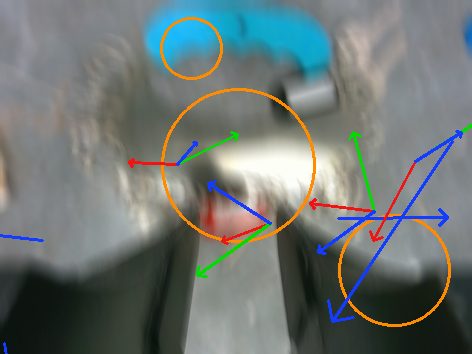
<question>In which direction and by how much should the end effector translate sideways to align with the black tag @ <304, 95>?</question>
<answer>right: 1.8 in</answer>
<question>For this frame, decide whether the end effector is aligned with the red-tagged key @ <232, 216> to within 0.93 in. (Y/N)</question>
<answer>N</answer>
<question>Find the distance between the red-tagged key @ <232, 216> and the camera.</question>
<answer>7.7 in</answer>
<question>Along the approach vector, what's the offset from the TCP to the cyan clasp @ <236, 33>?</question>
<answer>4.0 in</answer>
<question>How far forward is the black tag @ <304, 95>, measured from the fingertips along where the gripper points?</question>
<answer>3.3 in</answer>
